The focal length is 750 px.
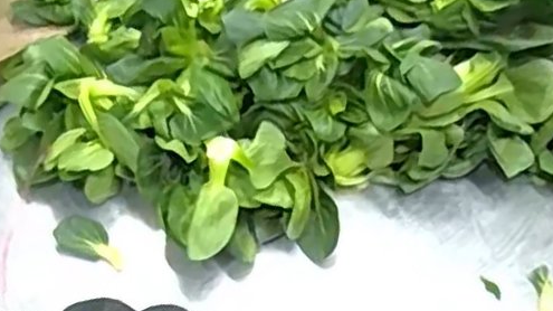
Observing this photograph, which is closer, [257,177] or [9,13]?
[257,177]

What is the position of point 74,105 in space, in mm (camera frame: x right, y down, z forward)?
(-200, -49, 725)

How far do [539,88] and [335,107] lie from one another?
17.7cm

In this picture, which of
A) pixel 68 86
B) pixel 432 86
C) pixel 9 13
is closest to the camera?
pixel 432 86

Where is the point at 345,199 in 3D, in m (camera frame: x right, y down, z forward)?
(0.065, 0.042, 0.717)

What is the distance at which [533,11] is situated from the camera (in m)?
0.684

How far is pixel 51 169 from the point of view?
689 mm

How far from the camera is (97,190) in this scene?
0.694 m

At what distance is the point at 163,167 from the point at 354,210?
0.186 meters

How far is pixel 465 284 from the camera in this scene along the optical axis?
2.188ft

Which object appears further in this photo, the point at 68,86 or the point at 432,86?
the point at 68,86

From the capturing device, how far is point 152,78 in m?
0.699

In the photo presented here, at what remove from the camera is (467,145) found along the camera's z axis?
711mm

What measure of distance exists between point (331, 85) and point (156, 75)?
163 millimetres

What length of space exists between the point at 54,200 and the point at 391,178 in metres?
0.326

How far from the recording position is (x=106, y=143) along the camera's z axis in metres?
0.683

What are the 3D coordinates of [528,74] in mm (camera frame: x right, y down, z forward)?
(220, -71, 681)

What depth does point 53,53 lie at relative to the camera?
74.4cm

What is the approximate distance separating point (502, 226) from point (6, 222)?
461 millimetres

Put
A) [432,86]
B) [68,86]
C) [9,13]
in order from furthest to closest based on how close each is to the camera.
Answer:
[9,13] → [68,86] → [432,86]

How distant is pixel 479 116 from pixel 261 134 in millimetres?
198

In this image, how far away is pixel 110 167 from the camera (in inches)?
27.10

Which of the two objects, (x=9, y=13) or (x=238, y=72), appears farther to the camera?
(x=9, y=13)
